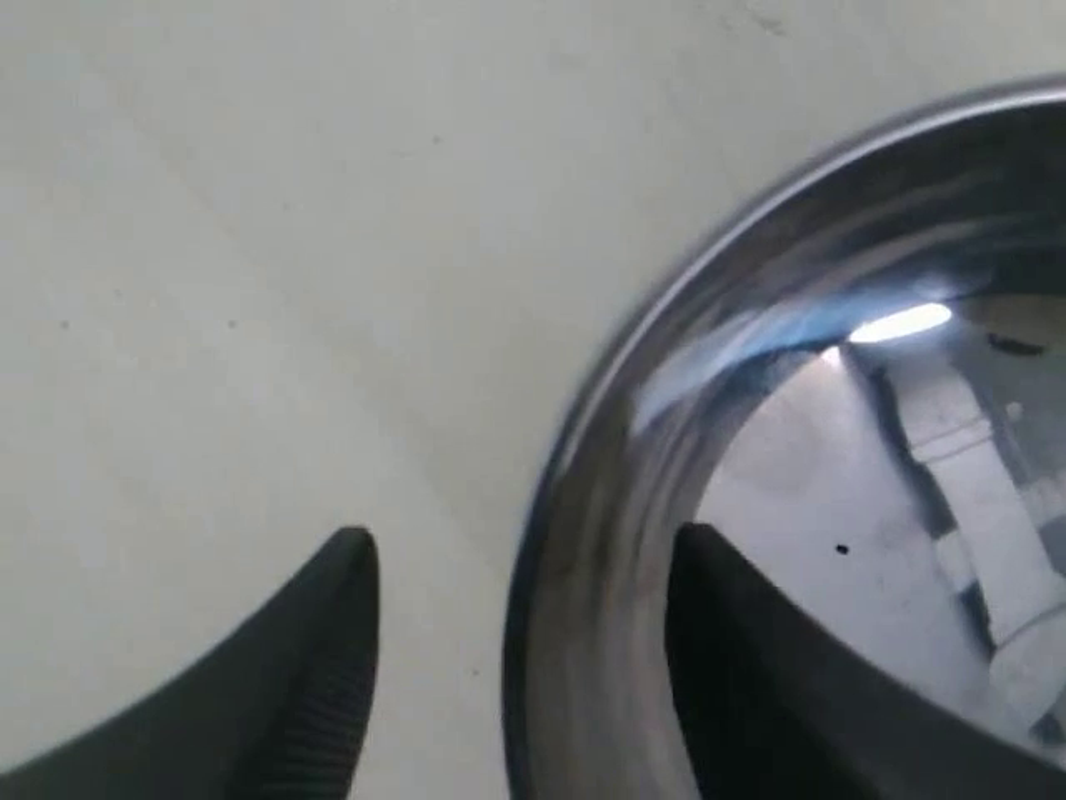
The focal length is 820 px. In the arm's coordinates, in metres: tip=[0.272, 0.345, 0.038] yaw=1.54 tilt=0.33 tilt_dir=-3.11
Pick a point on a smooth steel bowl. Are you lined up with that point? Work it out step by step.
Smooth steel bowl: at (800, 500)
Going straight down, the gripper lands at: (528, 529)
Error right in the image ≈ 0.050 m
Error up in the image ≈ 0.007 m
Image right, in the arm's axes = (cos(yaw), sin(yaw)) = (cos(1.54), sin(1.54)) = (0.031, 1.000)
Image up, in the arm's axes = (-sin(yaw), cos(yaw)) = (-1.000, 0.031)
Move = error right × image right + error up × image up = 0.050 × (0.031, 1.000) + 0.007 × (-1.000, 0.031) = (-0.005, 0.050) m
New position = tip + move = (0.272, 0.345) + (-0.005, 0.050) = (0.267, 0.395) m
Length of the move = √((-0.005)² + 0.050²) = 0.050 m
Lined up (within 0.02 m)? 0.050 ≥ 0.02, so no
